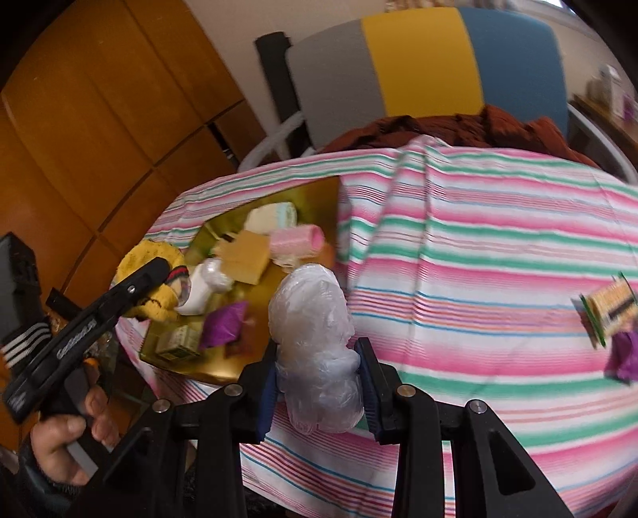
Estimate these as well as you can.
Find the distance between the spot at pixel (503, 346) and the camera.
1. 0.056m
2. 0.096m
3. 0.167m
3.
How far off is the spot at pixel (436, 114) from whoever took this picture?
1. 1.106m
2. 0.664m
2.
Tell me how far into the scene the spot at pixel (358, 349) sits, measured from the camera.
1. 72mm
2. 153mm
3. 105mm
3.
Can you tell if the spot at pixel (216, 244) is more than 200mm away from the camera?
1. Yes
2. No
1.
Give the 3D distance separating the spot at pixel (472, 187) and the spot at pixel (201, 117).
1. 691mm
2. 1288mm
2.
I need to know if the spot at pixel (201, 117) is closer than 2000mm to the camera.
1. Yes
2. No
1.
